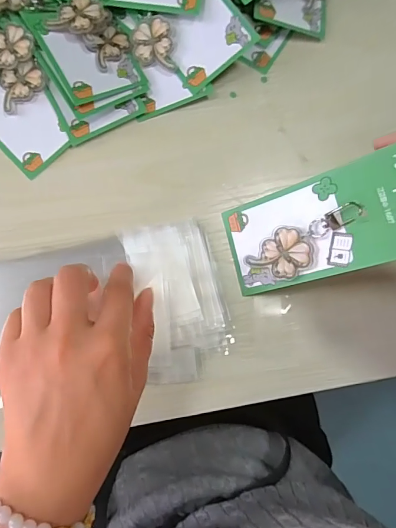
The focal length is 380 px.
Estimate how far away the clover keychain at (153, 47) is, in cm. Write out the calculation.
Endpoints: (151, 16), (151, 65)
True size ≈ 3.9 cm
Apparent size = 65 - 16 = 49 px
Depth = focal length × true size / apparent size = 380 × 3.9 / 49 = 30.2 cm
